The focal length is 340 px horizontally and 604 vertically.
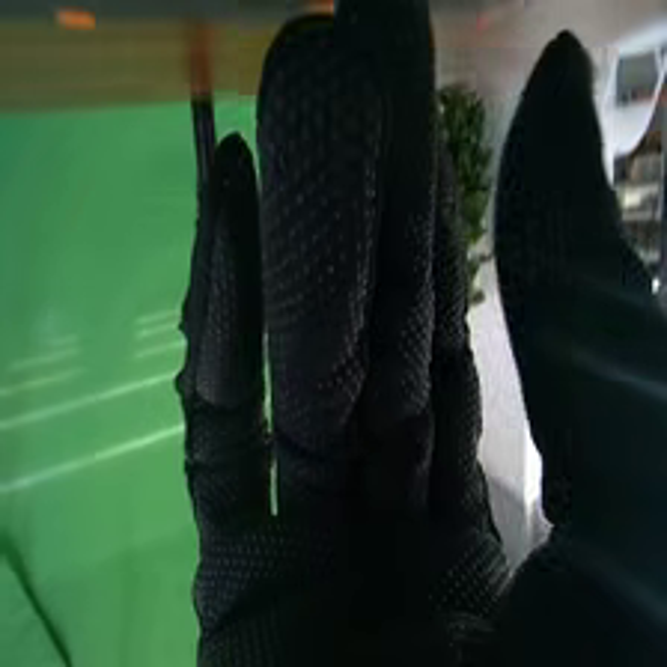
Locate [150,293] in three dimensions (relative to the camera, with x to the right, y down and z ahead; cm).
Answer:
(-60.9, -7.0, 109.3)

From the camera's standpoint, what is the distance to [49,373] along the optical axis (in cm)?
101.5

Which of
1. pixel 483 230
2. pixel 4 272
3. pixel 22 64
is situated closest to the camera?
pixel 22 64

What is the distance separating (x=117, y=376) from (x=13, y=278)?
306 millimetres

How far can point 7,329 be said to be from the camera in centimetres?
97.1

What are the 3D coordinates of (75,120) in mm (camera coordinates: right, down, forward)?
(-770, -350, 983)

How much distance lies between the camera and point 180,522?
1190 millimetres

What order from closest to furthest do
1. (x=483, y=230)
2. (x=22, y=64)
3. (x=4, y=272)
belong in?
(x=22, y=64), (x=4, y=272), (x=483, y=230)

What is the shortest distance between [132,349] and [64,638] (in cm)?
57.7

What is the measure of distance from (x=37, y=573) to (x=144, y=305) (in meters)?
0.570

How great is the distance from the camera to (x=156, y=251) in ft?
3.560

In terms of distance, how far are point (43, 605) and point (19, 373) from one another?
1.399 ft

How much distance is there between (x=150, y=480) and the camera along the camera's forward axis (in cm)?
114.6

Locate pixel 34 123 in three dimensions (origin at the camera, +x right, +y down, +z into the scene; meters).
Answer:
(-0.867, -0.335, 0.957)

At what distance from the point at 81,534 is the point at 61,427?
0.211m

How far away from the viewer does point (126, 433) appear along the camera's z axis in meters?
1.106

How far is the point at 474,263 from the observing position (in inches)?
113.22

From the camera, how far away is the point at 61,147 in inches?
38.54

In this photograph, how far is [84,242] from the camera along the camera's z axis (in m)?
1.019

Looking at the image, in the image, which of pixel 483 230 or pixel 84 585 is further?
pixel 483 230

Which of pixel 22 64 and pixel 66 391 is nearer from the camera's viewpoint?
pixel 22 64

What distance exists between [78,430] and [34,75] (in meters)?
1.044

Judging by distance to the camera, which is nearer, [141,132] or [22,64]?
[22,64]
